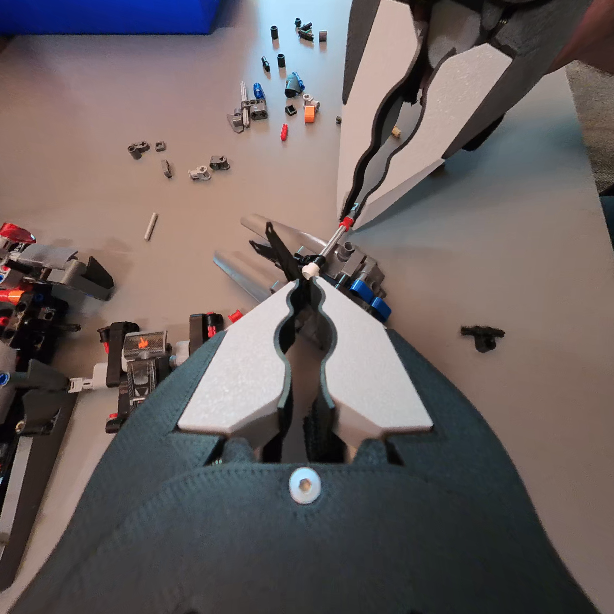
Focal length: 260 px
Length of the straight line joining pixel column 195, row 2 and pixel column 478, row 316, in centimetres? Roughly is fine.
Roughly 39 centimetres.
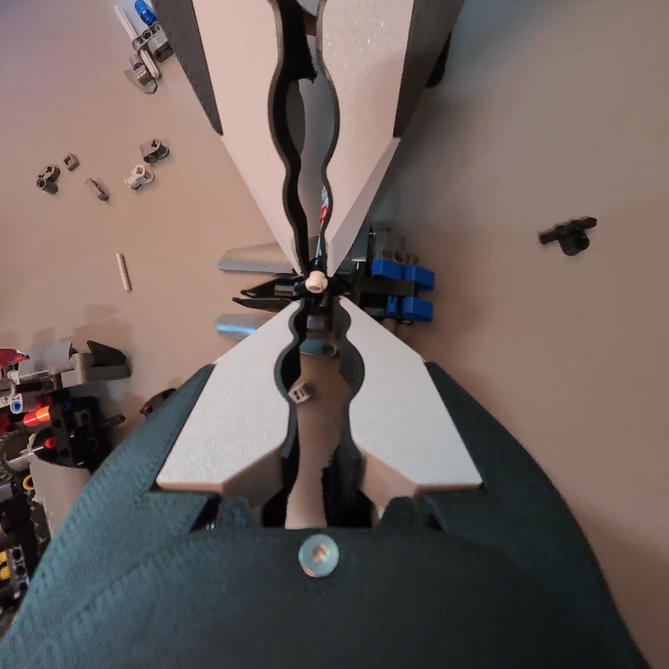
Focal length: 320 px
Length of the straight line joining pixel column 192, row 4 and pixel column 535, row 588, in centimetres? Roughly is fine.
Roughly 16 centimetres.
